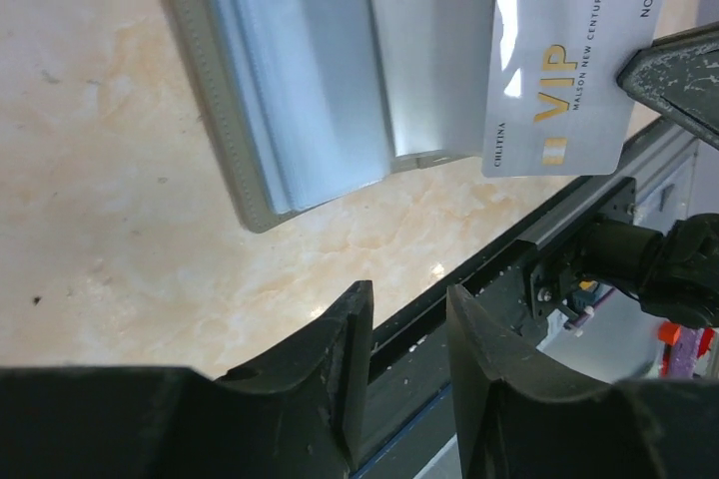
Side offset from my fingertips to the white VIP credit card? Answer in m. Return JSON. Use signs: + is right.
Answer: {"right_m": 0.053}
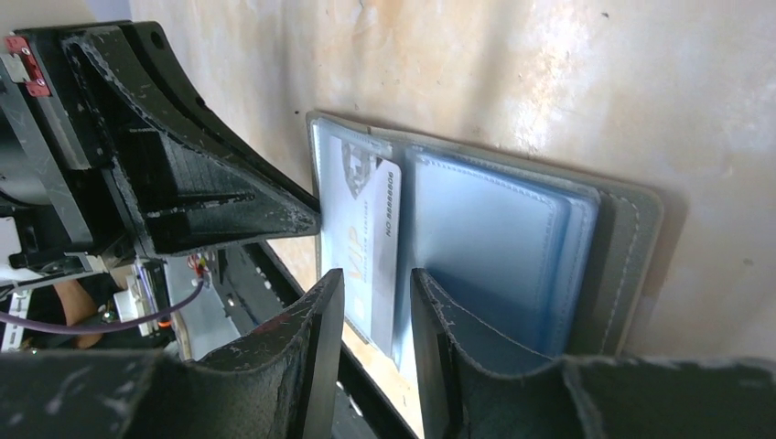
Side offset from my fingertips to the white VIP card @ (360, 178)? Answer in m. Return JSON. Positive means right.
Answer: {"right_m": -0.007}
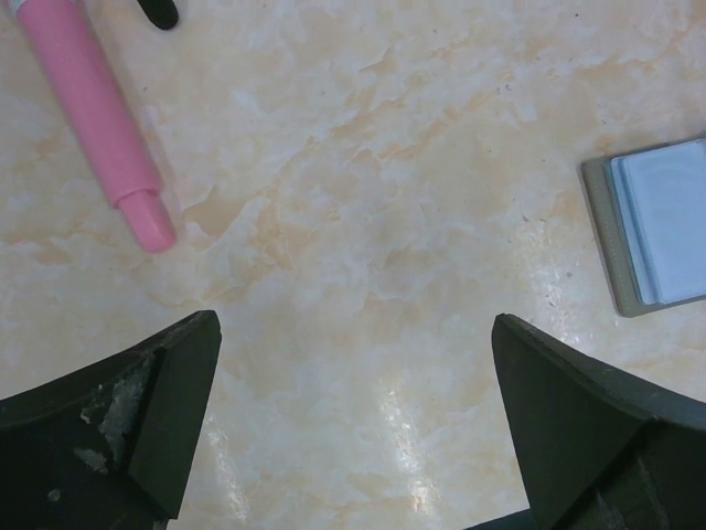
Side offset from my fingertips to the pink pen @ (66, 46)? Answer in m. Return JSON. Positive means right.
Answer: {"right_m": -0.175}
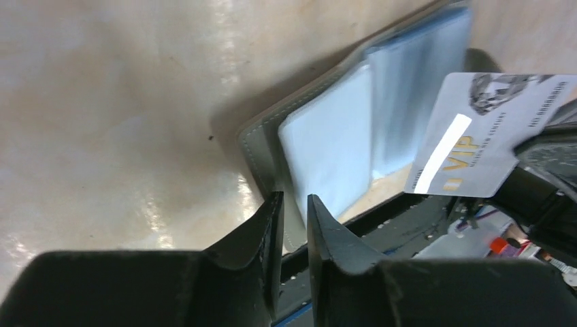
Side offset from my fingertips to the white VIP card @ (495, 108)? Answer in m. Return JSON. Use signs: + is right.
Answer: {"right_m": 0.097}
